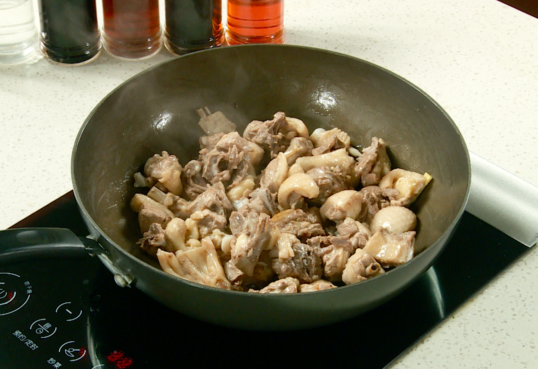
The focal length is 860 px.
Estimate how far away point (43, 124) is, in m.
0.868
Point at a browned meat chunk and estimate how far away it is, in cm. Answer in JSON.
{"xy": [299, 223], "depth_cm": 73.7}
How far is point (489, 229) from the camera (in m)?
0.769
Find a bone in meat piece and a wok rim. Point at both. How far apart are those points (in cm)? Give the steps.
Bone in meat piece: at (196, 265), depth ~ 69.3 cm
Wok rim: at (211, 289), depth ~ 59.2 cm
Offset across the image ~ 2.0 cm
Depth offset = 69.3 - 59.2 = 10.1 cm
Straight-line distance = sqrt(offset across the image**2 + depth offset**2) = sqrt(2.0**2 + 10.1**2) = 10.3 cm
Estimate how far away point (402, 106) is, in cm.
79.8
